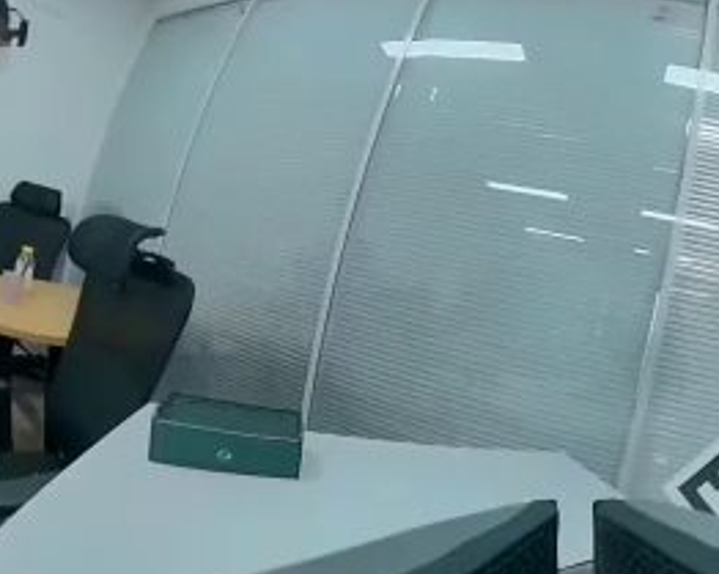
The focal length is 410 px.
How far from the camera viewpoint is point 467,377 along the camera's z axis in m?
1.208

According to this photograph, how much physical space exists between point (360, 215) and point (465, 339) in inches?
22.37

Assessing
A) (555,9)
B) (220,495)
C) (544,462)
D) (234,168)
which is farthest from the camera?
(234,168)

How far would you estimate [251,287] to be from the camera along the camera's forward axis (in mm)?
1738

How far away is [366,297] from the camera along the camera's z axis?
1.435 m

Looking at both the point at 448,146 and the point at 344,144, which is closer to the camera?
the point at 448,146

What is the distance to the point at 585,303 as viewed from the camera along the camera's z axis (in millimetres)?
1034

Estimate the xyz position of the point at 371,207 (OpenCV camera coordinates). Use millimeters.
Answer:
(35, -269, 1471)

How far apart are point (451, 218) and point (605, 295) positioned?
54.0cm

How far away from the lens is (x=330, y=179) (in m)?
1.589

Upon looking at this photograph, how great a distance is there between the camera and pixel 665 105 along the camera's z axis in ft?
3.151

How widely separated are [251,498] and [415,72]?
4.628ft

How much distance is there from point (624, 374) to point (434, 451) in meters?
0.562

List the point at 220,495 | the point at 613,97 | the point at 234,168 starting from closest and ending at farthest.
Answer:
the point at 220,495, the point at 613,97, the point at 234,168

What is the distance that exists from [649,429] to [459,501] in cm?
63.7

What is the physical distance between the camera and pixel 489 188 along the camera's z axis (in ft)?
4.077

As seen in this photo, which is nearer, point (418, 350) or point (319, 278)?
point (418, 350)

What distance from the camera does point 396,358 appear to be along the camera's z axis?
134.8 cm

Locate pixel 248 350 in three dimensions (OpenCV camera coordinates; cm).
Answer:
(-42.9, 23.4, 171.1)

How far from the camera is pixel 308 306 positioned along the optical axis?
5.137 feet

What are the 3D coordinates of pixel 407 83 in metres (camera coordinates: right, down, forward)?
(0.129, -0.735, 1.476)

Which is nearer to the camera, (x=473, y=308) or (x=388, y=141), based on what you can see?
(x=473, y=308)

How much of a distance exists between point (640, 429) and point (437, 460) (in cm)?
58.1
